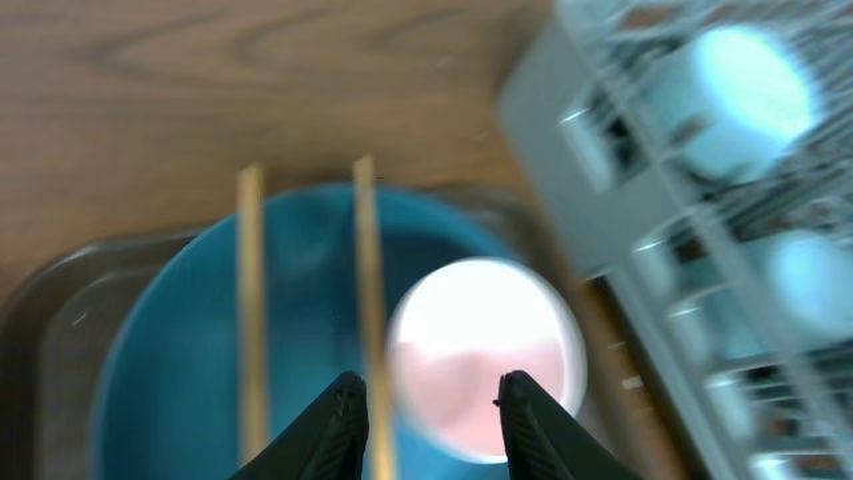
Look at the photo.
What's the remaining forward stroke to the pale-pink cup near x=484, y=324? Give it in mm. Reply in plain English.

Projected onto the approach axis, the distance from the fingertips to the pale-pink cup near x=484, y=324 comes to 70 mm.

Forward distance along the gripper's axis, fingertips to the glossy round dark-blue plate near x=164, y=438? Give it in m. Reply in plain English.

The fingertips would come level with the glossy round dark-blue plate near x=164, y=438 after a forward move of 0.054 m.

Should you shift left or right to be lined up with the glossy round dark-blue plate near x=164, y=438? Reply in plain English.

Aligning the TCP with the glossy round dark-blue plate near x=164, y=438 requires a shift to the left.

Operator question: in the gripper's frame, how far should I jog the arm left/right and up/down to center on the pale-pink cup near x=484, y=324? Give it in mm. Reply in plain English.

The alignment correction needed for the pale-pink cup near x=484, y=324 in the gripper's frame is 23 mm right and 34 mm down.

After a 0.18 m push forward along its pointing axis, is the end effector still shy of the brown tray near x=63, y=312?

No

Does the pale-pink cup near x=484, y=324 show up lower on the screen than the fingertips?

No.

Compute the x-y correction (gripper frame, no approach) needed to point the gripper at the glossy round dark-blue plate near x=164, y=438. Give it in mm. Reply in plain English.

The alignment correction needed for the glossy round dark-blue plate near x=164, y=438 in the gripper frame is 111 mm left and 82 mm down.

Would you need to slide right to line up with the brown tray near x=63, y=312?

No

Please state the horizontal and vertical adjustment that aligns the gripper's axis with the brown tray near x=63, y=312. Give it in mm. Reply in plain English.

To center the brown tray near x=63, y=312 on the tool axis, the gripper moves 181 mm left and 53 mm down.

